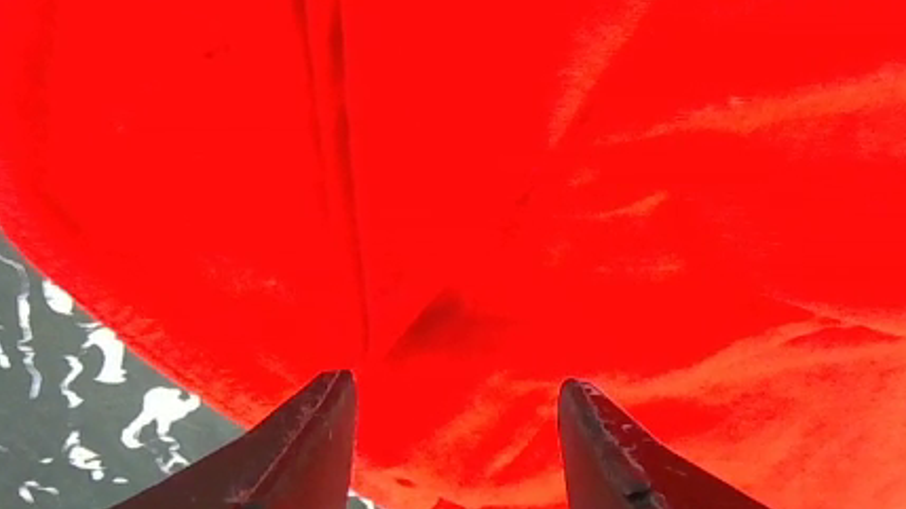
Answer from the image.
Question: gripper pushed 11 cm where it points... still short of the red cloth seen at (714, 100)? Return a boolean.
Answer: false

Question: Lateral offset direction of the red cloth relative to the TCP: left or right?
Answer: right

